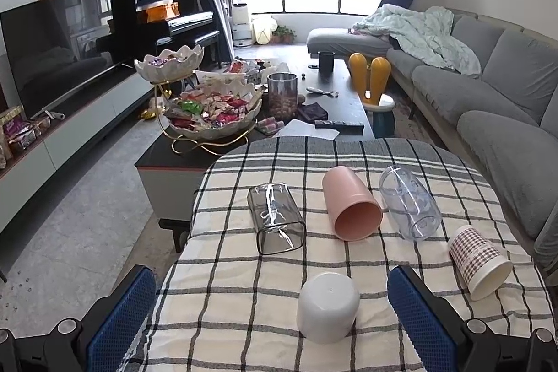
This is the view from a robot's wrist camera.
[request] which direction in depth does the plaid paper cup at x=481, y=260 travel to get to the TV console: farther from the camera or closer to it?
[reply] farther
[request] Looking at the TV console, would the pink cup at x=351, y=203 have to come closer to the camera or go farther from it to end up there?
[reply] farther
[request] Compared with the TV console, which side is the plaid paper cup at x=481, y=260 on in the image, left or right?
[reply] right
[request] The spot occupied by the white cup at x=328, y=307 is where the TV console at x=50, y=137 needs to end up; what move in the camera's left/right, up/down and forward/back directions gets it there? I need it in millimeters. Count right and up and forward as positive.
[reply] [+1227, -386, -881]
[request] On screen, is the pink cup at x=351, y=203 positioned down or up compared with the TV console?
[reply] down
[request] Pick the pink cup at x=351, y=203 as your reference: is the TV console to the left or to the right in the frame?
[reply] left
